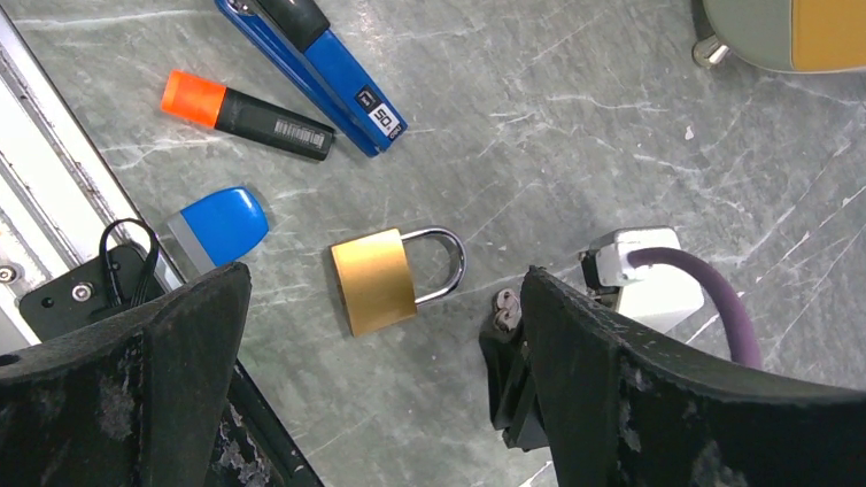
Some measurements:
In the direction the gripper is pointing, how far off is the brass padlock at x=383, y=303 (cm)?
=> 9.2 centimeters
